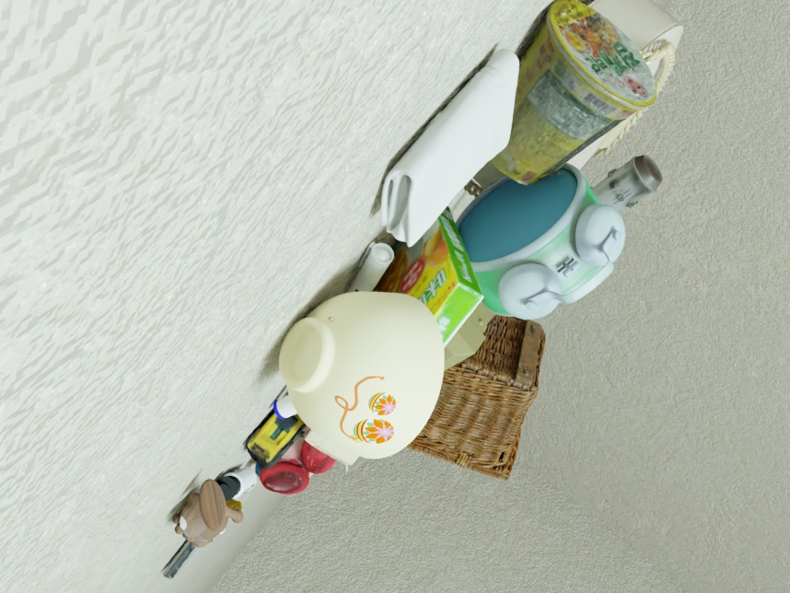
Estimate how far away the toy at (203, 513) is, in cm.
69.1
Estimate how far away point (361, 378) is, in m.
0.533
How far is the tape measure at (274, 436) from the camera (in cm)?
81.0
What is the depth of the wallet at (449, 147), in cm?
52.0
